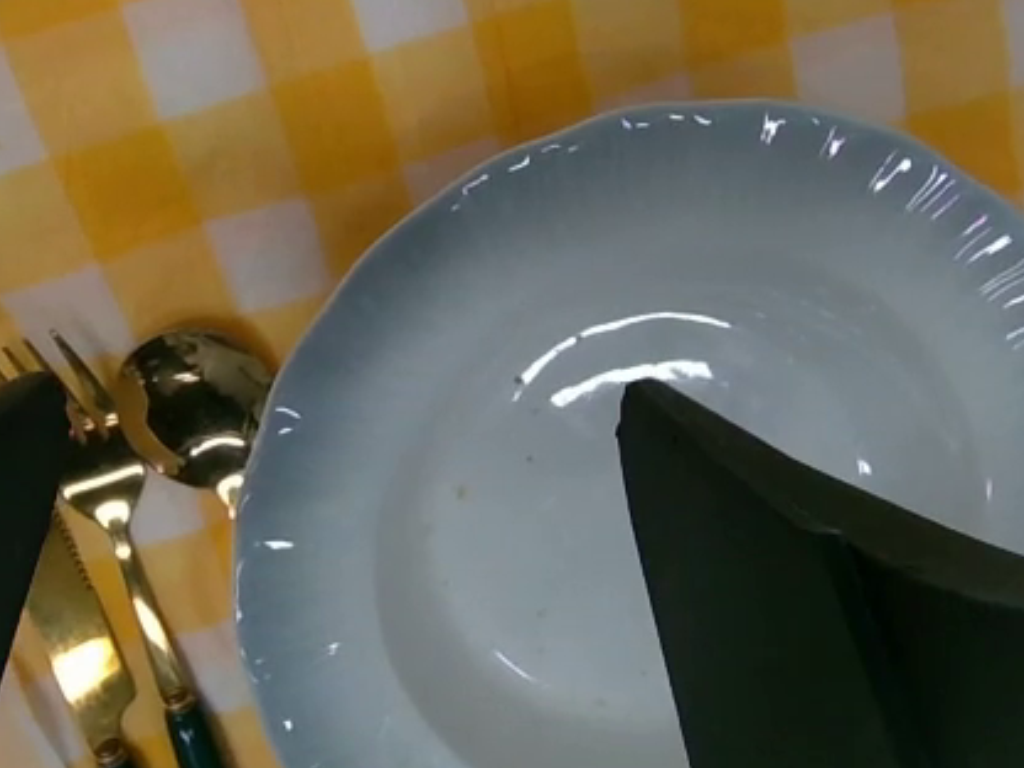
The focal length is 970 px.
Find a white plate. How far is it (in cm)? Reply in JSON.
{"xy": [449, 641], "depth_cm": 24.0}
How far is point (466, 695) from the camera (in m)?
0.237
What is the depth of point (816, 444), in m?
0.240
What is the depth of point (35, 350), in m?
0.221
